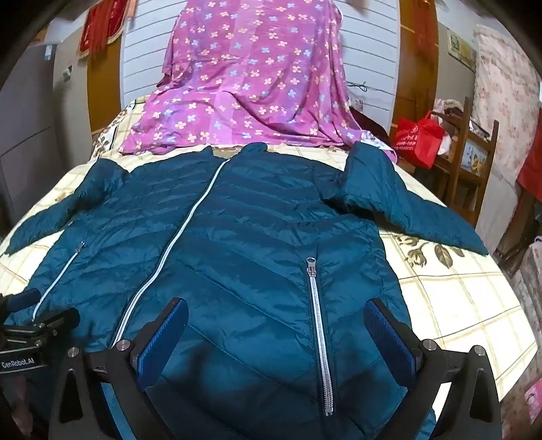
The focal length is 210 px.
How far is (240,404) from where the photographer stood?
0.362ft

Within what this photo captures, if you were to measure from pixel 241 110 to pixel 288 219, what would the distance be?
0.875 m

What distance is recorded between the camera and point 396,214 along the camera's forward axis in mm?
302

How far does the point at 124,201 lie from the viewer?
340mm

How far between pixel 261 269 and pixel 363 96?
130.6 cm

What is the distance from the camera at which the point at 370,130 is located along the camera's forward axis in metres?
0.999

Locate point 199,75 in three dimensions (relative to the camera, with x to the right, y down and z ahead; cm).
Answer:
(-39.0, -87.0, 80.3)

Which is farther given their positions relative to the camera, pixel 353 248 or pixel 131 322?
pixel 353 248

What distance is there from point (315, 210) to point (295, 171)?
15.0 cm

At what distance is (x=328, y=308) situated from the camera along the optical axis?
18.5 cm

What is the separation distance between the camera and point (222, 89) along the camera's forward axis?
2.751 feet

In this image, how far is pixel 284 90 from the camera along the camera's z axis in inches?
33.52

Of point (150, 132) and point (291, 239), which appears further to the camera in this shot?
point (150, 132)

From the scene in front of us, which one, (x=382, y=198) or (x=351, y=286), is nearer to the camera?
(x=351, y=286)

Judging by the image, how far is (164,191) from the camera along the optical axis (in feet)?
1.200

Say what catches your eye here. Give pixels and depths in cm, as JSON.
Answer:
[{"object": "red bag", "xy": [418, 139], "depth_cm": 83.8}, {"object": "pocket zipper", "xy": [320, 338], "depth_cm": 16.0}]

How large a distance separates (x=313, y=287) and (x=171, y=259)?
16.4 centimetres

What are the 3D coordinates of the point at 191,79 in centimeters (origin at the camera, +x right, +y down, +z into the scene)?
(-43.4, -85.3, 80.4)
